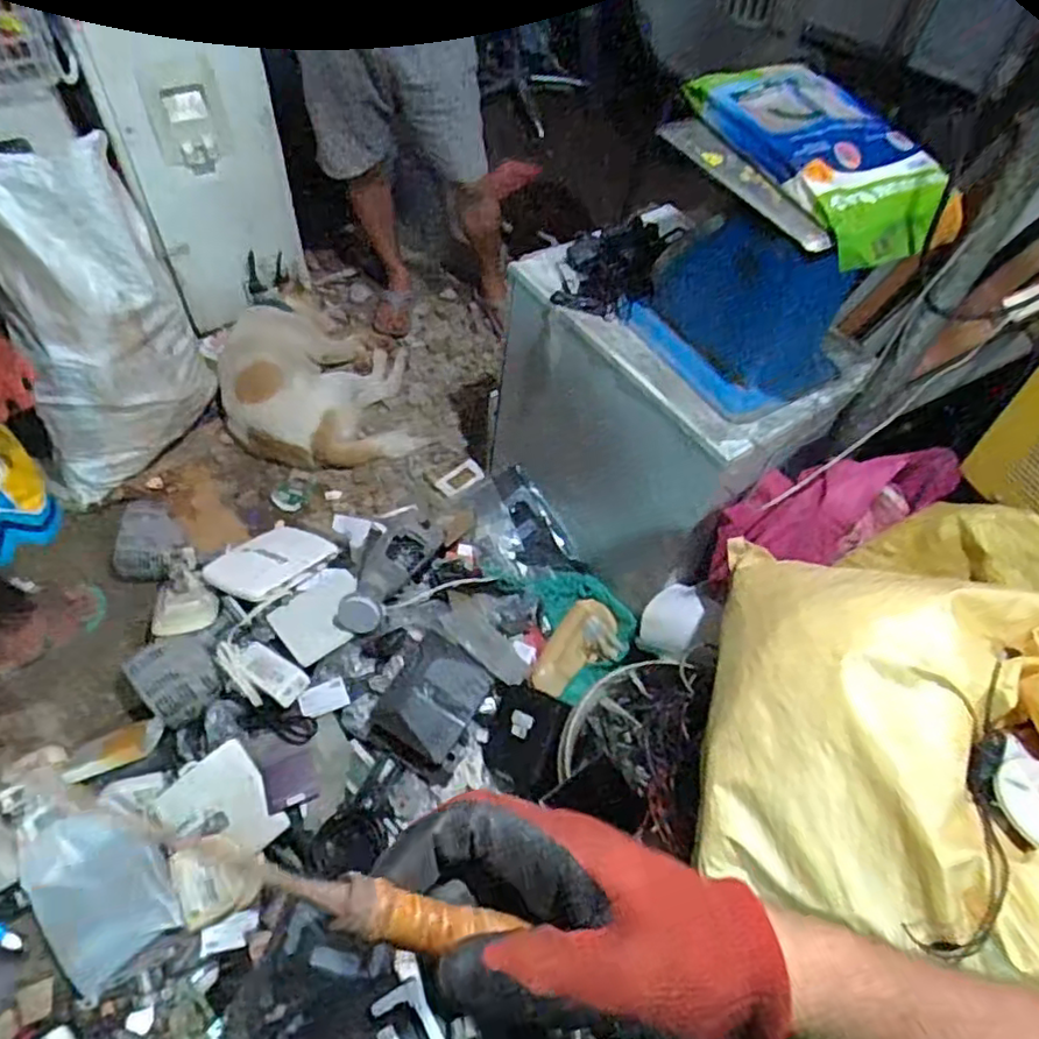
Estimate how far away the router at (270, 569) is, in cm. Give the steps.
Edges: (218, 591), (319, 535)
Actual size ≈ 23.4 cm
Size in the image = √((319 - 218)² + (591 - 535)²) = 115 px
Focal length ≈ 740 px
Depth = focal length × actual size / size in the image = 740 × 23.4 / 115 = 150.6 cm
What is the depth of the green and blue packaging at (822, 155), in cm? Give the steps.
Edges: (684, 85), (956, 237)
Actual size ≈ 39.3 cm
Size in the image = √((956 - 684)² + (237 - 85)²) = 312 px
Depth = focal length × actual size / size in the image = 740 × 39.3 / 312 = 93.2 cm
